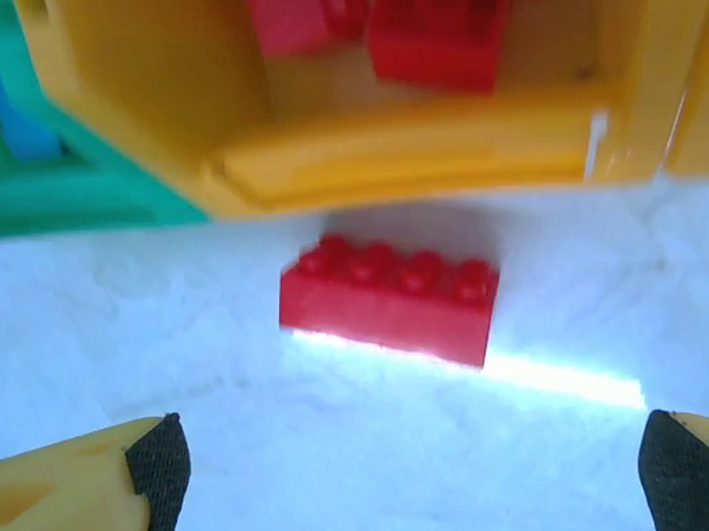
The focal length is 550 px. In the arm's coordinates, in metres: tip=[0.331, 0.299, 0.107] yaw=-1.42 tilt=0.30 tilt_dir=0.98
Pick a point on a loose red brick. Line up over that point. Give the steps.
Loose red brick: at (390, 297)
Spot straight below the gripper: (462, 302)
Error right in the picture ≈ -0.020 m
Error up in the picture ≈ 0.000 m
Picture right, in the arm's axes = (cos(yaw), sin(yaw)) = (cos(-1.42), sin(-1.42)) = (0.150, -0.989)
Picture up, in the arm's axes = (-sin(yaw), cos(yaw)) = (0.989, 0.150)
Move = error right × picture right + error up × picture up = -0.020 × (0.150, -0.989) + 0.000 × (0.989, 0.150) = (-0.003, 0.020) m
Goal = tip + move = (0.331, 0.299) + (-0.003, 0.020) = (0.328, 0.319) m
Distance to move = √((-0.003)² + 0.020²) = 0.02022 m
Lined up before the move (within 0.02 m)? 0.02022 ≥ 0.02, so no
